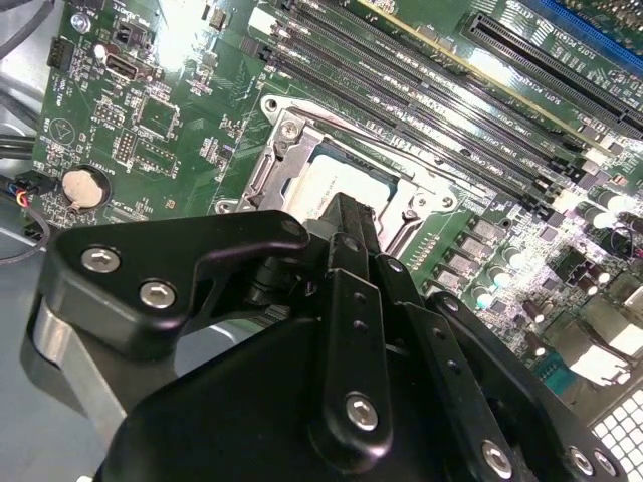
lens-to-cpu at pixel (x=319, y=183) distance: 19cm
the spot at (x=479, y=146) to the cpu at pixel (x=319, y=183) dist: 8cm
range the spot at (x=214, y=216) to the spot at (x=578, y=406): 22cm
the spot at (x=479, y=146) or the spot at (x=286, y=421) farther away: the spot at (x=479, y=146)
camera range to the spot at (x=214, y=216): 10cm
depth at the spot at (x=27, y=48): 19cm
